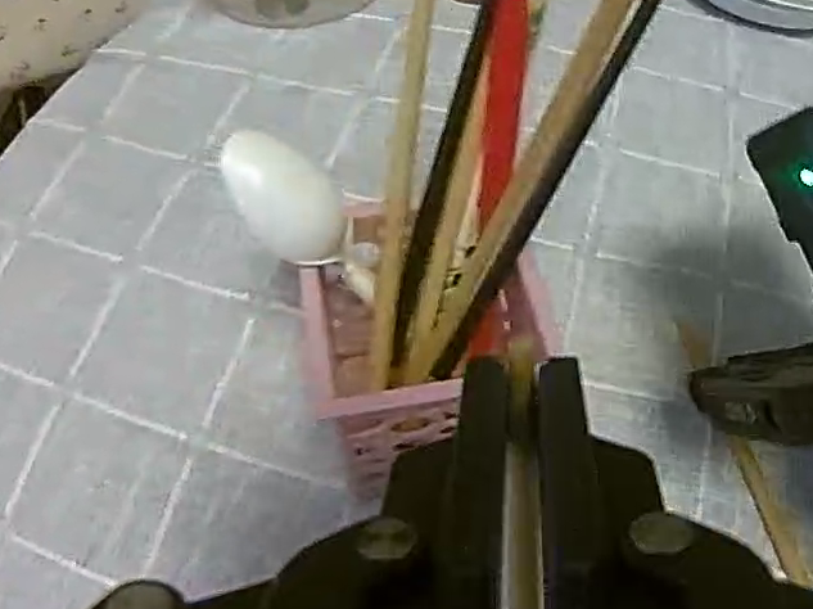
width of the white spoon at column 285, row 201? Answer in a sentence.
A gripper closing on the white spoon at column 285, row 201 needs an opening of about 2.9 centimetres.
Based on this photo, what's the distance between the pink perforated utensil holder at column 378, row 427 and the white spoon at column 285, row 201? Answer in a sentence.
The real-world distance between the pink perforated utensil holder at column 378, row 427 and the white spoon at column 285, row 201 is approximately 7.7 centimetres.
